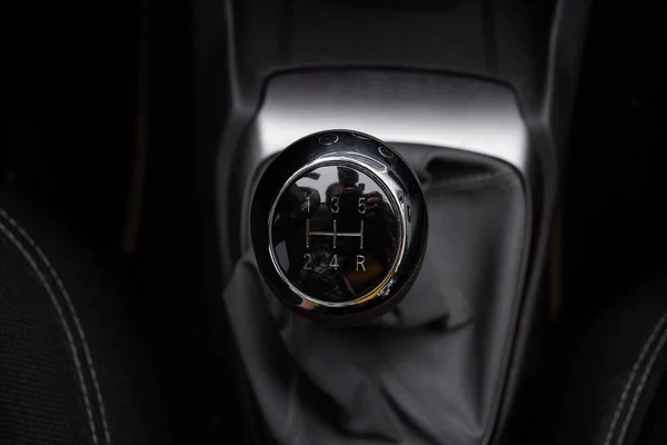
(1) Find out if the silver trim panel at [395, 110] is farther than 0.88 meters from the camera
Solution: No.
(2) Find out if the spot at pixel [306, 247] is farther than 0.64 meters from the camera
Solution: No.
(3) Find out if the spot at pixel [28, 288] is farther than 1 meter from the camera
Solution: No.
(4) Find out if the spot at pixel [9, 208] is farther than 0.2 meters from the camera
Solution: Yes.
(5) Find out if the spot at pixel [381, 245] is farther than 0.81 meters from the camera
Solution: No.
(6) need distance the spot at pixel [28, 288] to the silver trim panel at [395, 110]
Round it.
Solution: About 0.18 meters.
